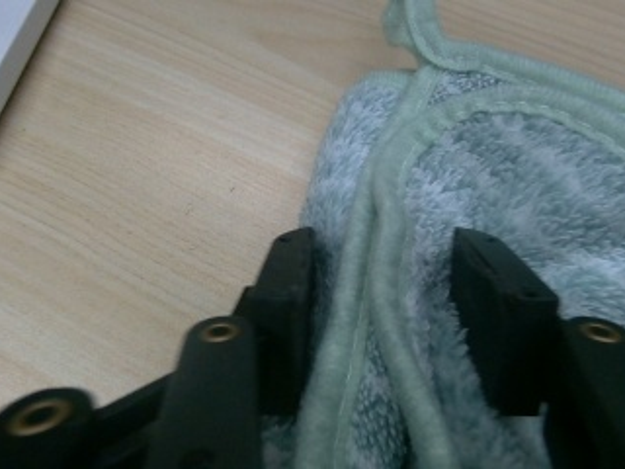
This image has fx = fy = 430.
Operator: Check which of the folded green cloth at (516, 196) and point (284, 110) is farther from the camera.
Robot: point (284, 110)
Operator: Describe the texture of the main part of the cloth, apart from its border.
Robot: It is fluffy and plush, with a soft, mottled pile.
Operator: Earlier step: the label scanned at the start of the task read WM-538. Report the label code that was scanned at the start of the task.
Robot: The label scanned at the start read WM-538.
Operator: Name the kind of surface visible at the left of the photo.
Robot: Light wood-grain surface
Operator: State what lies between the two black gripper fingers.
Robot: A folded cloth with trimmed edges
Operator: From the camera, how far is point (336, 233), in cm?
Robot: 10.0 cm
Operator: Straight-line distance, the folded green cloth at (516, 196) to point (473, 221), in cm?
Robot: 1.5 cm
